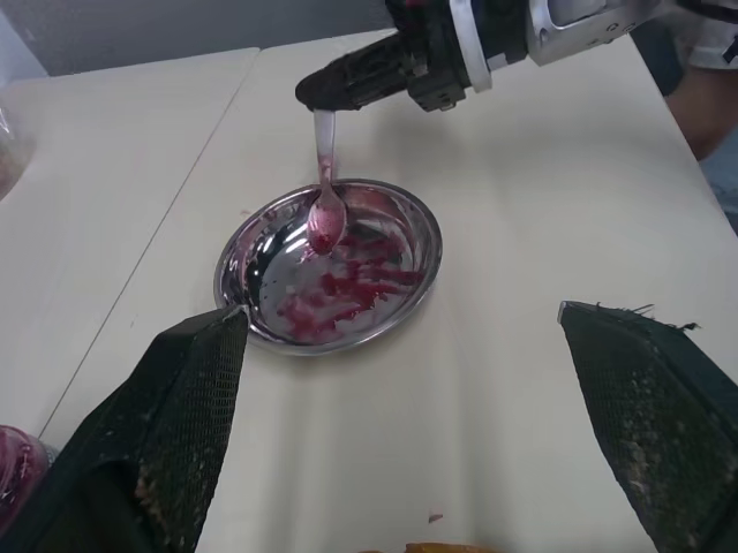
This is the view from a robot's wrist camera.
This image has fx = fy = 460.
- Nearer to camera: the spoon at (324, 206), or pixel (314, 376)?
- pixel (314, 376)
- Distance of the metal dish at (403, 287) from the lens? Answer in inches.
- around 10.6 in
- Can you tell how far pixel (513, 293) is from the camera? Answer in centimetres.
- around 26.0 cm
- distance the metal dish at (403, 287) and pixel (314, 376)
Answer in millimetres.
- around 72 mm
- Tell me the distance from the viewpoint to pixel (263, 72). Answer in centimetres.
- around 52.7 cm
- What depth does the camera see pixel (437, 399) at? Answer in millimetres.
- around 230 mm
